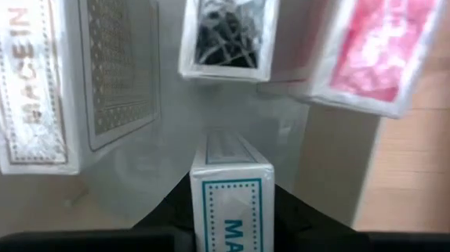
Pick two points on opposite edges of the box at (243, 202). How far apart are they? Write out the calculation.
True size ≈ 1.9 cm
Opposite edges: (193, 202), (273, 202)
Size in pixels = 273 − 193 = 80 px
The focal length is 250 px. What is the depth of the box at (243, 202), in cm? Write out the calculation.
Distance from the camera = focal length × true size ÷ size in pixels = 250 × 1.9 ÷ 80 = 5.9 cm
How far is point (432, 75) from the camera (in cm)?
13.3
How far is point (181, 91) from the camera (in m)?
0.14
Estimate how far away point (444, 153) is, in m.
0.14
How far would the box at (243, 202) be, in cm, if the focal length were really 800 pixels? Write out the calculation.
Distance from the camera = focal length × true size ÷ size in pixels = 800 × 1.9 ÷ 80 = 19.0 cm
